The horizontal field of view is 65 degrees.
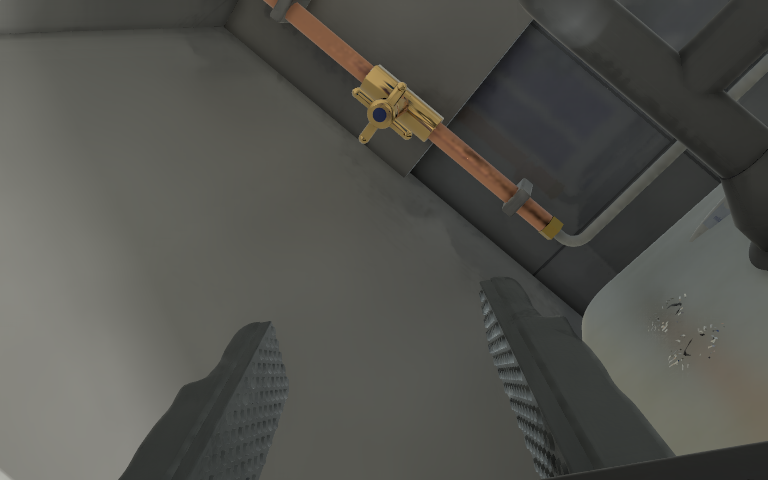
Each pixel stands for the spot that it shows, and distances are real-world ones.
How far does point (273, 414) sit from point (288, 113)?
1.711 ft

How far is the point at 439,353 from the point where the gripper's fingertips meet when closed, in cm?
31.0

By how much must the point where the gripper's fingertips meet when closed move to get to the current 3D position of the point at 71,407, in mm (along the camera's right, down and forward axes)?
(-139, 45, 84)

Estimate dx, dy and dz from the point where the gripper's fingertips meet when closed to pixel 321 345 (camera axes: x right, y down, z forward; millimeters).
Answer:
(-41, 41, 219)

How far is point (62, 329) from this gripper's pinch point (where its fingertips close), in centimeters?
19.2

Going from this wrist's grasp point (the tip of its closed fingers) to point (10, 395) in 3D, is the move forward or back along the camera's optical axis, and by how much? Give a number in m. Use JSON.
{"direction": "forward", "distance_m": 0.072}

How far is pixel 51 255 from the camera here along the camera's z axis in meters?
0.321

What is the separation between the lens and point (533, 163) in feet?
2.288

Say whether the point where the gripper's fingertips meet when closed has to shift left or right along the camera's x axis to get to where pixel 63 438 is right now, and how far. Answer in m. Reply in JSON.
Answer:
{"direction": "left", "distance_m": 0.136}

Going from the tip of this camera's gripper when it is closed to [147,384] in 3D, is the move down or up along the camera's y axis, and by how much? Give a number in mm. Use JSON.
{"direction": "down", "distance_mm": 43}

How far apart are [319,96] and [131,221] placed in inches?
14.90

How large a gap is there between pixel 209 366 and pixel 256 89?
0.389 meters

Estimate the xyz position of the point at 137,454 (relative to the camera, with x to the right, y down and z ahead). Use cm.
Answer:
(-4.9, 4.2, 11.8)

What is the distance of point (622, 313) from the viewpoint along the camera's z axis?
518 millimetres

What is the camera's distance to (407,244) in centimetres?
59.2

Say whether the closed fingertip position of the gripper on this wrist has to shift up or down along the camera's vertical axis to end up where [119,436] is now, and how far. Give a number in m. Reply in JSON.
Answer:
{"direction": "down", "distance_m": 0.060}

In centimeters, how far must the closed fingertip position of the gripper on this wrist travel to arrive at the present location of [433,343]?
31.3

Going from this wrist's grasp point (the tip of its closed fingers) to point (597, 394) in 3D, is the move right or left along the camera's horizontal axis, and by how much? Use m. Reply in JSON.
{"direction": "right", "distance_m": 0.038}

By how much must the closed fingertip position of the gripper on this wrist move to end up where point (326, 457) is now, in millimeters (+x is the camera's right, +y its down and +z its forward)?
(-32, 92, 152)

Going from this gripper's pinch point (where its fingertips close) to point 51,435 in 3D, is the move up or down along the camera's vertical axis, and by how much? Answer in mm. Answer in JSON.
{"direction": "down", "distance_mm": 53}
